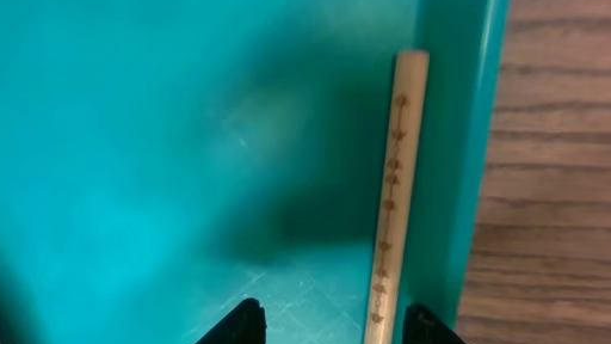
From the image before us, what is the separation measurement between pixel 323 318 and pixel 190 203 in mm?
52

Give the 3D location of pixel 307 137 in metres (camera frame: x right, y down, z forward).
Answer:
(0.001, -0.009, 0.105)

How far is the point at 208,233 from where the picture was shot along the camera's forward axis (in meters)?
0.114

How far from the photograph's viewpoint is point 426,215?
9.7 centimetres

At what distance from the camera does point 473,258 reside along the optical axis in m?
0.110

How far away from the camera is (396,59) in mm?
97

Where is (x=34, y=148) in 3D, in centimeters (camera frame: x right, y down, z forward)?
(-7.5, -0.6, 11.4)

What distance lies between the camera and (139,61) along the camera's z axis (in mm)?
106

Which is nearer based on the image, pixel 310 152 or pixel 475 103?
pixel 475 103

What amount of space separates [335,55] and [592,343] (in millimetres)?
116

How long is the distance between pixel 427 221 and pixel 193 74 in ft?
0.237

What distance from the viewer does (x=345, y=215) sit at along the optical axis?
0.108 meters

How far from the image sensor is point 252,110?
0.105 m

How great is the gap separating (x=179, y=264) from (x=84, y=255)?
0.029 metres

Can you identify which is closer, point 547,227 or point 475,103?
point 475,103

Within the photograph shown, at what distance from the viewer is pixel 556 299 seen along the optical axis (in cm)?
10.9

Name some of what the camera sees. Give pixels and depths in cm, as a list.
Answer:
- wooden stick [388,206]: 10.2 cm
